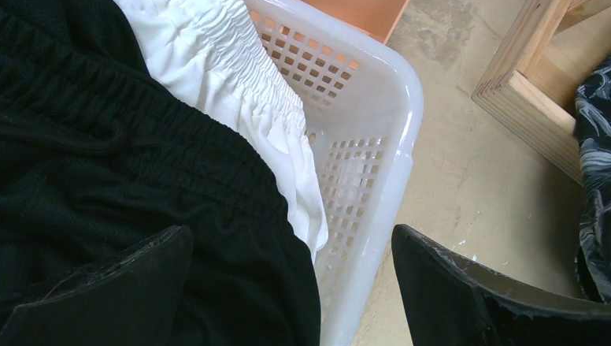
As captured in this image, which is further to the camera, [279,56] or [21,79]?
[279,56]

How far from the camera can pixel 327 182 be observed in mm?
282

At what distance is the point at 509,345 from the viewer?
0.207ft

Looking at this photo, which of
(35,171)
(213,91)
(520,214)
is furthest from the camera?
(520,214)

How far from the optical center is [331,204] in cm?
26.2

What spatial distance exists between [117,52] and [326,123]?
0.584 feet

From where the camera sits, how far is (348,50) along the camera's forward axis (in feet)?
0.726

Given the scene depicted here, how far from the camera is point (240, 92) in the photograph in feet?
0.723

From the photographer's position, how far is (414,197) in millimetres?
334

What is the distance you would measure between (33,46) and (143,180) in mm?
70

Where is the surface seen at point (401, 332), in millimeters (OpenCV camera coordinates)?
(93, 154, 323)

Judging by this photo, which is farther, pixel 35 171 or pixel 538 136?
pixel 538 136

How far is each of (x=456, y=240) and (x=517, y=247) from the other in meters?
0.074

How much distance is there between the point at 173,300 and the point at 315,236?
113 millimetres

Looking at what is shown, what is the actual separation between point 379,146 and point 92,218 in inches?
6.78

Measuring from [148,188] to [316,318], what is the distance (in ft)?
0.364

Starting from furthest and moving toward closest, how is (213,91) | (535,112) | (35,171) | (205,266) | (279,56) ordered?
(535,112) > (279,56) > (213,91) > (205,266) > (35,171)

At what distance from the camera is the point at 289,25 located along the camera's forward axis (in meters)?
0.218

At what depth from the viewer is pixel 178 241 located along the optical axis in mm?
132

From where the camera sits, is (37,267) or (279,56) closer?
(37,267)

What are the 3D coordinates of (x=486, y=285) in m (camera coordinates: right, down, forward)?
(0.043, 0.027, 0.080)

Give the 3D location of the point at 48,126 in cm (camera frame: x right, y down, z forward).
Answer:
(-11.3, -2.0, 14.8)

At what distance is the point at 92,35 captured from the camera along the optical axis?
0.159 meters
